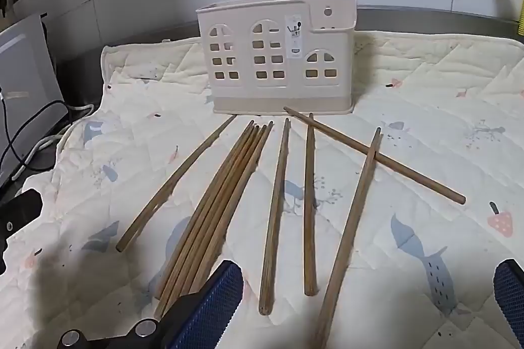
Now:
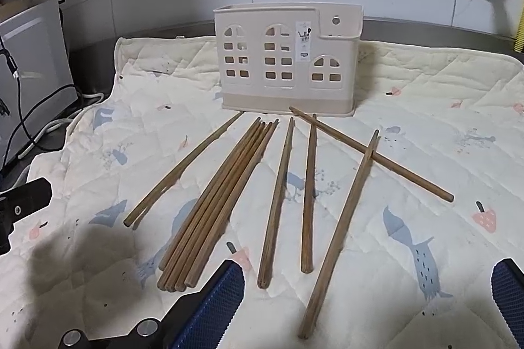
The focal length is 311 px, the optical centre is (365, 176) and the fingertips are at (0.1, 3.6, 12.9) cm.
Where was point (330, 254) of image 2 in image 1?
[335, 272]
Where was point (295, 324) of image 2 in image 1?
out of view
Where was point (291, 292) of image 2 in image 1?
[296, 319]
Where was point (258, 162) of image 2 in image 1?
[253, 171]
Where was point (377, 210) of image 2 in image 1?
[384, 220]
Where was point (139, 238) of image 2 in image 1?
[132, 264]
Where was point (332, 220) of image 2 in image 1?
[335, 233]
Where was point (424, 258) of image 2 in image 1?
[438, 271]
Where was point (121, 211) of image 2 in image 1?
[113, 234]
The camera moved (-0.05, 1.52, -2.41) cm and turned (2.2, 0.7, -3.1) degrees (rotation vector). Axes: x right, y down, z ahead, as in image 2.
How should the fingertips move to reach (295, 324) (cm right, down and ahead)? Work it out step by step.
Match in image 1: out of view, so can't triangulate
Depth by eye ≈ 18.1 cm
Right of the camera ≈ -4.5 cm
Down from the camera ≈ 9.6 cm
From the fingertips = (right, down, depth) - fingertips = (-4.5, 9.6, 18.1) - (0.1, 3.6, 12.9) = (-4.6, 6.0, 5.2) cm
Between the fingers? no
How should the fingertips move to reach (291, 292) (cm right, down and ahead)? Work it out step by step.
Match in image 1: (296, 319)
Lens distortion: too large to triangulate
Depth by eye ≈ 20.0 cm
Right of the camera ≈ -5.1 cm
Down from the camera ≈ 8.1 cm
From the fingertips = (right, down, depth) - fingertips = (-5.1, 8.1, 20.0) - (0.1, 3.6, 12.9) = (-5.2, 4.5, 7.1) cm
Between the fingers? no
